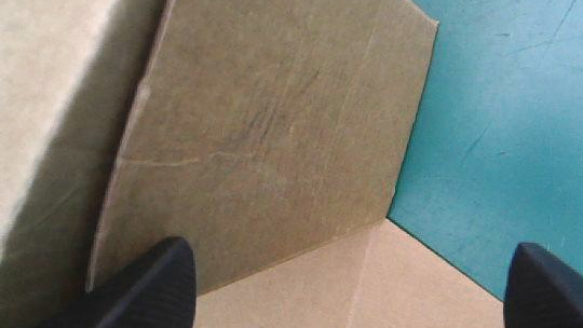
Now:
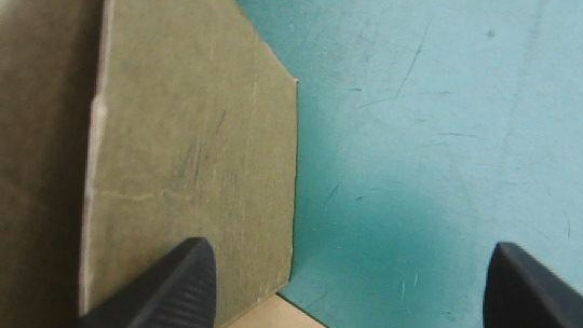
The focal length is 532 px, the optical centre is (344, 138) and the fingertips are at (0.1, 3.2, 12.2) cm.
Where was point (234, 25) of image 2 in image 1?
out of view
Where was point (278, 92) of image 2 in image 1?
[405, 40]
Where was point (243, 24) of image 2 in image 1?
out of view
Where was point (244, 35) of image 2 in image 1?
out of view
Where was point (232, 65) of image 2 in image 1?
[340, 24]
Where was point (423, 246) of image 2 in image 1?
[572, 207]
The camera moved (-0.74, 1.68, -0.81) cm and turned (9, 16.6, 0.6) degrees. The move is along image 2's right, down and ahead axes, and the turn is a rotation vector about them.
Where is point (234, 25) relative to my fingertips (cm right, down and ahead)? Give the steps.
Same point in image 1: out of view, so can't triangulate
Estimated depth ≈ 16.8 cm
Right of the camera = (x - centre x) · depth / focal length = (234 - 344) · 16.8 / 532 = -3.5 cm
Down from the camera = (y - centre y) · depth / focal length = (25 - 138) · 16.8 / 532 = -3.6 cm
Offset = (right, down, depth) - fingertips = (-3.5, -3.6, 16.8) - (0.1, 3.2, 12.2) = (-3.6, -6.8, 4.6) cm
If I closed now, would that point be between the fingertips? no
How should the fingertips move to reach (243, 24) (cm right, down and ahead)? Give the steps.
Same point in image 1: out of view, so can't triangulate
Estimated depth ≈ 17.8 cm
Right of the camera = (x - centre x) · depth / focal length = (243 - 344) · 17.8 / 532 = -3.4 cm
Down from the camera = (y - centre y) · depth / focal length = (24 - 138) · 17.8 / 532 = -3.8 cm
Offset = (right, down, depth) - fingertips = (-3.4, -3.8, 17.8) - (0.1, 3.2, 12.2) = (-3.5, -7.0, 5.6) cm
If I closed now, would that point be between the fingertips? no
